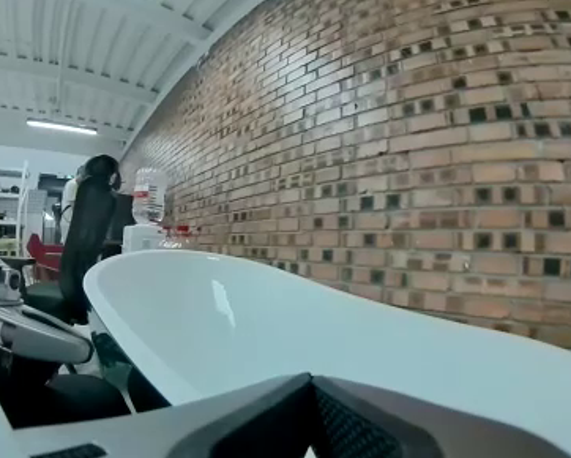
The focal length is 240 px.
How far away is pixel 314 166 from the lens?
0.92 m

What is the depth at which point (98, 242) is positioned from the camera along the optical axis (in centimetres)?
114.2

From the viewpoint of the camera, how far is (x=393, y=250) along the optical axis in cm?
67.2

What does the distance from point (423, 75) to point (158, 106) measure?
3184 millimetres

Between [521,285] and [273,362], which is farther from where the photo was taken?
[273,362]

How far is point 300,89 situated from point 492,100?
30.27 inches

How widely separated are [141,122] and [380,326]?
4.45 meters

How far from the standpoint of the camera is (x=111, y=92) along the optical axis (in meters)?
2.76

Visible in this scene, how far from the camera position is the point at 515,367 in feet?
1.11

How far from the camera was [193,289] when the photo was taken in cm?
81.8

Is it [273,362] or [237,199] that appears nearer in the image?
[273,362]

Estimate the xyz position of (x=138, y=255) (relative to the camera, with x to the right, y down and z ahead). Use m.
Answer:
(-0.494, 0.078, 0.733)

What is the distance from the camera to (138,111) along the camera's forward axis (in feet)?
12.21

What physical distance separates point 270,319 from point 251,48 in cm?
160.1

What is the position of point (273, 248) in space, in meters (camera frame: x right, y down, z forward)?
(-0.052, 0.085, 1.036)

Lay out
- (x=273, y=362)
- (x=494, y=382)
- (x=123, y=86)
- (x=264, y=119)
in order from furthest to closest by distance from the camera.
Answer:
1. (x=123, y=86)
2. (x=264, y=119)
3. (x=273, y=362)
4. (x=494, y=382)

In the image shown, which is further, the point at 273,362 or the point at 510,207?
the point at 273,362

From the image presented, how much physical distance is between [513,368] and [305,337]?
0.63 metres

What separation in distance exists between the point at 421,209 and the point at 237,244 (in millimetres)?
893

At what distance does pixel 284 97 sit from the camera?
3.551 feet

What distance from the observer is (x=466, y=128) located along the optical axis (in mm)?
548

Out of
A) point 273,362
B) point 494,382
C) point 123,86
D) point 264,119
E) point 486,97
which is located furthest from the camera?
point 123,86

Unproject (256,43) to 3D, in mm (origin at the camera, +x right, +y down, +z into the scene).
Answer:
(-200, -1176, 1332)
